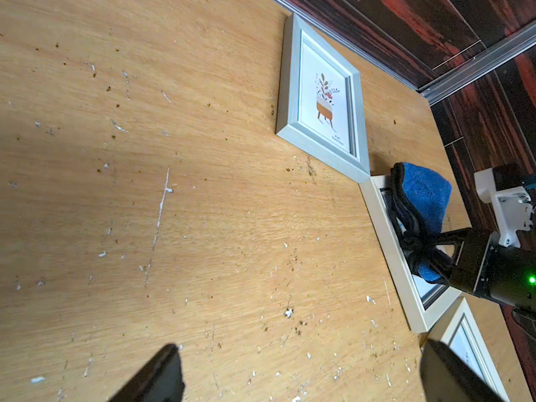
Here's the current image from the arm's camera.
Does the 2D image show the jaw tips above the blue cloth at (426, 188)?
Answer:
no
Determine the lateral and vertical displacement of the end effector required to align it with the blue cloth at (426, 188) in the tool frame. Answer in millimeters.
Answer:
189 mm right, 106 mm down
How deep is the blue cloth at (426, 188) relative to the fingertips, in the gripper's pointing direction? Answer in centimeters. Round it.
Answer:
32 cm
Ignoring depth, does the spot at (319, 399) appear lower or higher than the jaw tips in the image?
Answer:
lower
